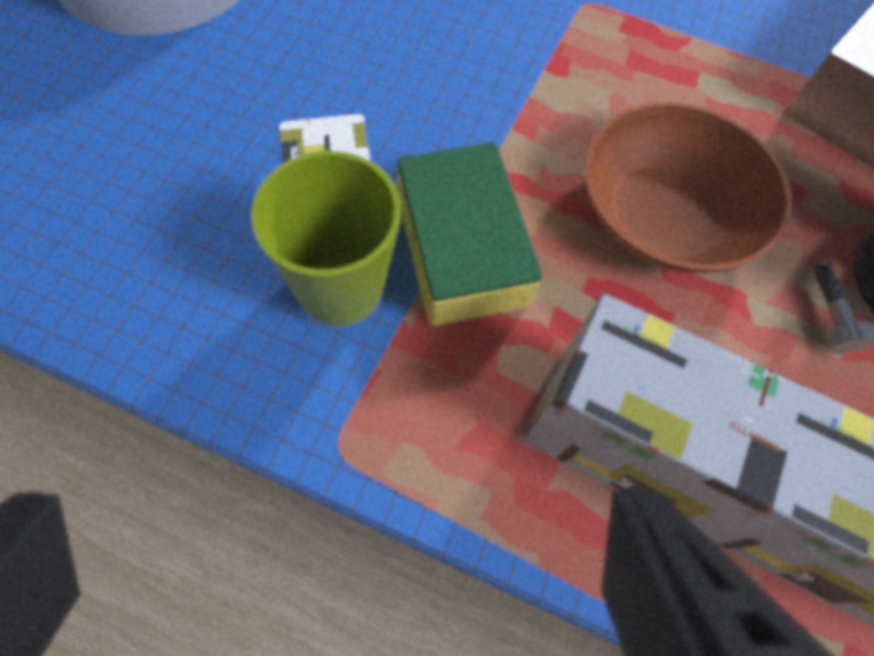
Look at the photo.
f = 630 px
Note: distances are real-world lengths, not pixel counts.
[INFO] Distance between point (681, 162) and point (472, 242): 160mm
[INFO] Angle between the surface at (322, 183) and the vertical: 8 deg
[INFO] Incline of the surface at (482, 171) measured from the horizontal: 0 deg
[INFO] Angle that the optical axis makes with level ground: 67 deg
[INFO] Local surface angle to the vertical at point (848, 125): 0 deg
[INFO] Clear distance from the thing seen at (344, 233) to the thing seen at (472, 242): 15mm
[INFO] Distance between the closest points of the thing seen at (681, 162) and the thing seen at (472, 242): 42mm
